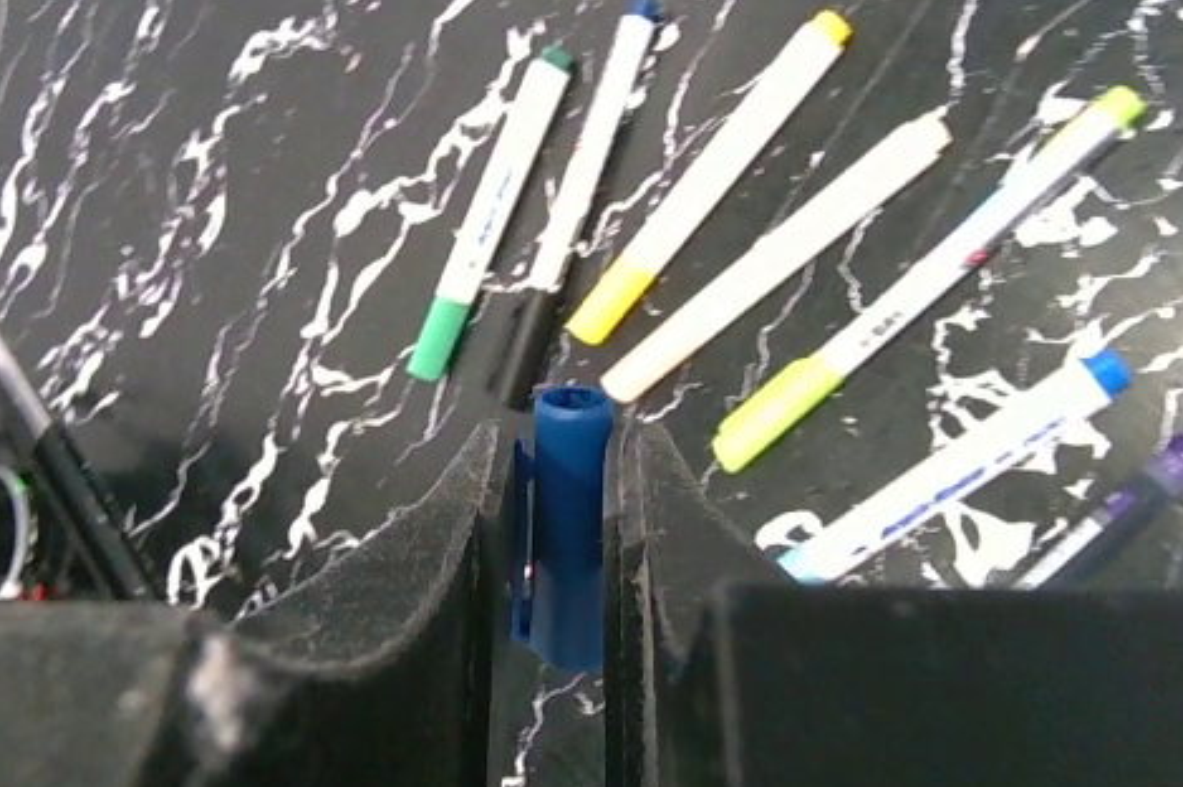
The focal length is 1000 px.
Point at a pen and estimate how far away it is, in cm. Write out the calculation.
Position in the image: (810, 379)
Edges: (719, 457), (1136, 96)
Apparent span = √((1136 − 719)² + (457 − 96)²) = 552 px
True span ≈ 14.1 cm
Depth = focal length × true span ÷ apparent span = 1000 × 14.1 ÷ 552 = 25.5 cm
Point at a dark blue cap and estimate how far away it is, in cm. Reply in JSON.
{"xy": [1108, 367], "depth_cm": 23.3}
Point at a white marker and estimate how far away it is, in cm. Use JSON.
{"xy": [916, 142], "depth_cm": 26.6}
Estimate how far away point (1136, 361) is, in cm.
23.8
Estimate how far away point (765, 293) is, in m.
0.29
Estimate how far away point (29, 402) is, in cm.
49.8
